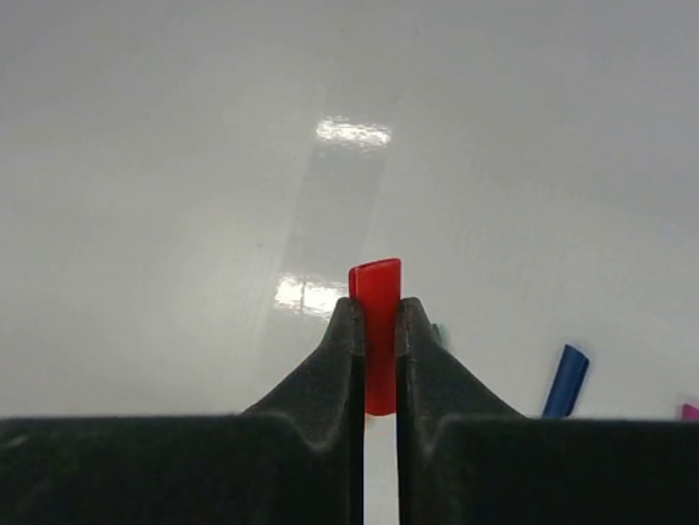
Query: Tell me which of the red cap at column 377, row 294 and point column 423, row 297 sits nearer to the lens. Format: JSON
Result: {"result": "red cap at column 377, row 294"}
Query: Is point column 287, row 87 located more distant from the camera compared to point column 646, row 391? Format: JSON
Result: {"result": true}
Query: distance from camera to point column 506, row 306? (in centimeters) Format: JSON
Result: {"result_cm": 31.1}
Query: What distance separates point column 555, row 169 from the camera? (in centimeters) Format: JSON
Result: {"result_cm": 31.1}
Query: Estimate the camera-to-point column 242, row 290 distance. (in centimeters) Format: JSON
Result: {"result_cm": 35.8}
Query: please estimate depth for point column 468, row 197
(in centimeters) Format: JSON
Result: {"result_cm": 32.4}
